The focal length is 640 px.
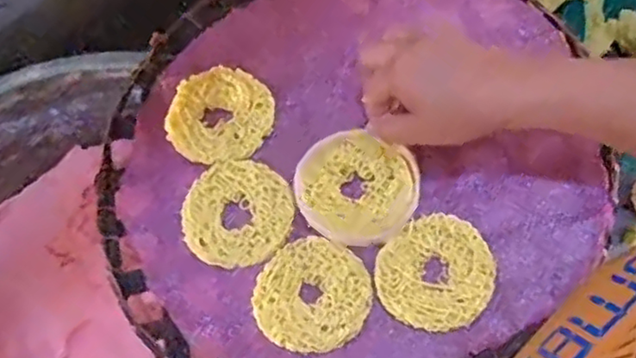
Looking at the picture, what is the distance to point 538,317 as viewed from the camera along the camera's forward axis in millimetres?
413

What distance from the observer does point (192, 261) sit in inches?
18.75

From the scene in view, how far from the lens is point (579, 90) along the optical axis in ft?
1.268

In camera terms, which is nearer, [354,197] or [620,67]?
[620,67]

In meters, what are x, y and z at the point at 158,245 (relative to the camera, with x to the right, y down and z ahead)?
(-0.117, 0.049, 0.484)

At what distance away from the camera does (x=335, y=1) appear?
0.546m

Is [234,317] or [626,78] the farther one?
[234,317]

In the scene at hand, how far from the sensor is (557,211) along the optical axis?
17.25 inches

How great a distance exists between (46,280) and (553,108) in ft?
1.466

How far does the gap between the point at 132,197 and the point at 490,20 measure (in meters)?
0.312

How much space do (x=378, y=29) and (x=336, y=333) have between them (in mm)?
250

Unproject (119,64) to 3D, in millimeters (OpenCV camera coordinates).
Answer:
(-166, -96, 560)

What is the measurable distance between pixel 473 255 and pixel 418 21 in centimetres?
20.3

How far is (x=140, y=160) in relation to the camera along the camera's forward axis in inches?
20.20

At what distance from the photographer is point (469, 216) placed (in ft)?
1.469

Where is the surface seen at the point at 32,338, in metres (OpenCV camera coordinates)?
(-0.250, 0.140, 0.584)

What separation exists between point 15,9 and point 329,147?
0.434 meters

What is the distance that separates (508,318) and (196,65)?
313 mm

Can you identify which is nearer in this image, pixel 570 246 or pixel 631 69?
pixel 631 69

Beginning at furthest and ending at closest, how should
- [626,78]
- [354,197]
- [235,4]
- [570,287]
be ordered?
[235,4], [354,197], [570,287], [626,78]

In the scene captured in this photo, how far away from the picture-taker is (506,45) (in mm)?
500

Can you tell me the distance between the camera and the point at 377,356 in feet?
1.396

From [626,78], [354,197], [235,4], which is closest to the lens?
[626,78]
